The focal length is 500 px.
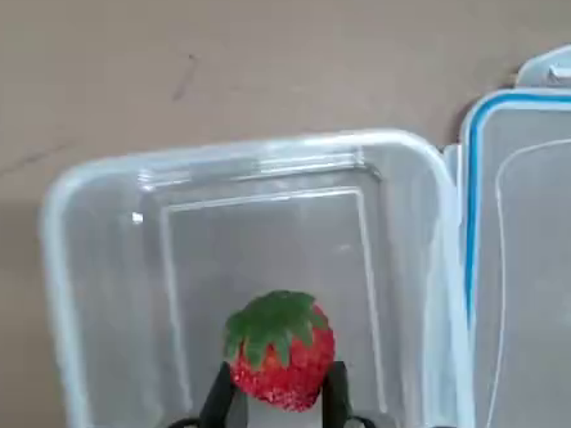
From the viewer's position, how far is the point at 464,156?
0.21 meters

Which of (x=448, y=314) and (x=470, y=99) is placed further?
(x=470, y=99)

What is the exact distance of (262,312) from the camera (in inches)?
5.73

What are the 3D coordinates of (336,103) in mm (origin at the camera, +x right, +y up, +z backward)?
(22, 48, -214)

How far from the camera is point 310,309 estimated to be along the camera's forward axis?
0.15m

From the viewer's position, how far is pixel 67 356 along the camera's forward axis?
15.8cm

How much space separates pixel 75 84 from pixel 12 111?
0.03 m

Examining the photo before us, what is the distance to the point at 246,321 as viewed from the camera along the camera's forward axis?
0.476 feet

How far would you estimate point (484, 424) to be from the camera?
0.23m

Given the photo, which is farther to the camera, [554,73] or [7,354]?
[7,354]

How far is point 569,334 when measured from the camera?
0.730 feet

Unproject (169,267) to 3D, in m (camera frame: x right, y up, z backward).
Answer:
(-0.050, -0.023, -0.220)

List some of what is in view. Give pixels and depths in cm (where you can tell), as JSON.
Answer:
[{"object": "clear box", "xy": [113, 283]}, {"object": "strawberry", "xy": [283, 350], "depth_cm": 13.5}]

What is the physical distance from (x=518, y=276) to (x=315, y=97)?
0.12 metres

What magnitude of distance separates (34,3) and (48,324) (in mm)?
137

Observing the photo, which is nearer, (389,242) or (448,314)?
(448,314)

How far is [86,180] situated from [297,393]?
0.09 metres

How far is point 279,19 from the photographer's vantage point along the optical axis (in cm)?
21.1
